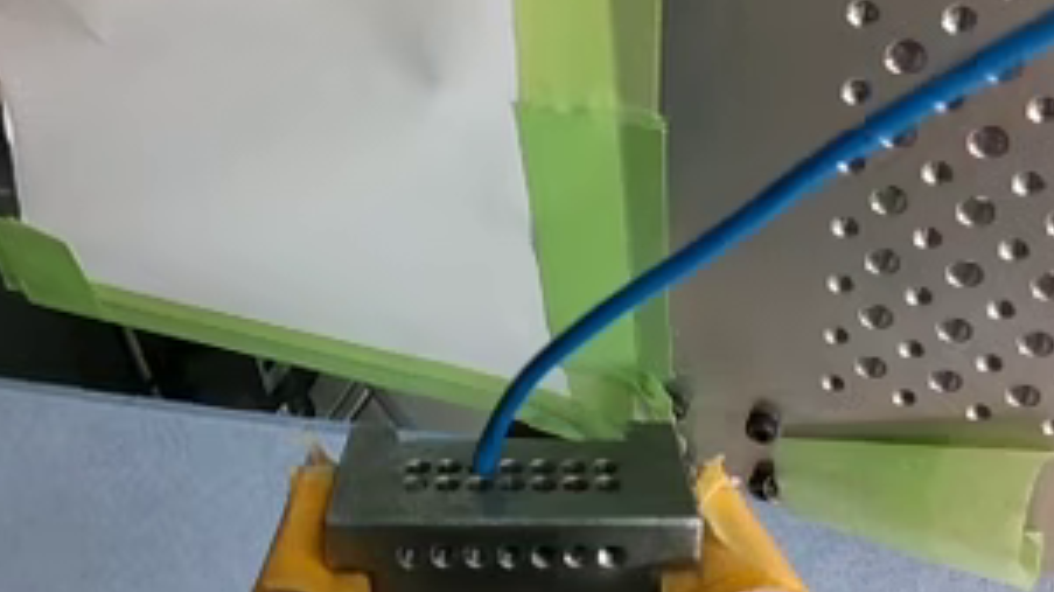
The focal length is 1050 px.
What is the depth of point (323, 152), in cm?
35.3
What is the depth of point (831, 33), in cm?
24.5
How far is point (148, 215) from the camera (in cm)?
43.3
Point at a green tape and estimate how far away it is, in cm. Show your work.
Location: (933, 499)
Endpoints: (778, 492), (1025, 518)
Span in pixels = √((1025 − 778)² + (518 − 492)²) = 248 px
Actual span ≈ 7.6 cm
Distance from the camera = focal length × actual span ÷ span in pixels = 1050 × 7.6 ÷ 248 = 32.2 cm
